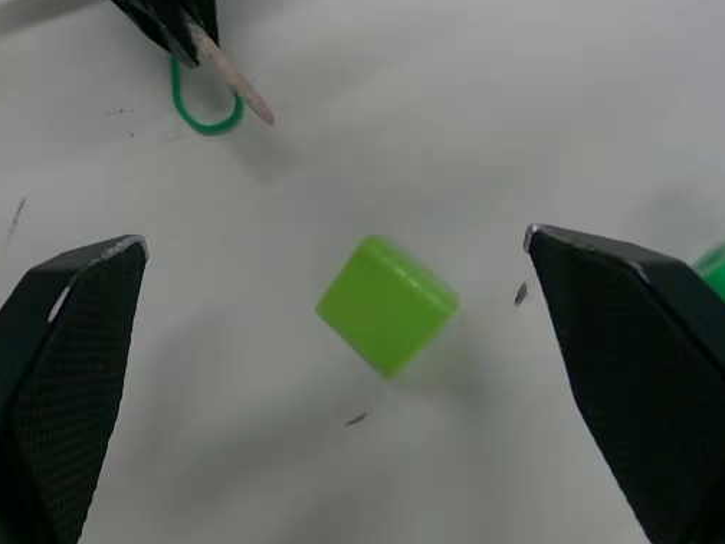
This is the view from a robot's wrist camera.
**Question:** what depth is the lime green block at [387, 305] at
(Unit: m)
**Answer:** 0.149

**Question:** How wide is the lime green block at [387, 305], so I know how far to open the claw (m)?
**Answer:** 0.029

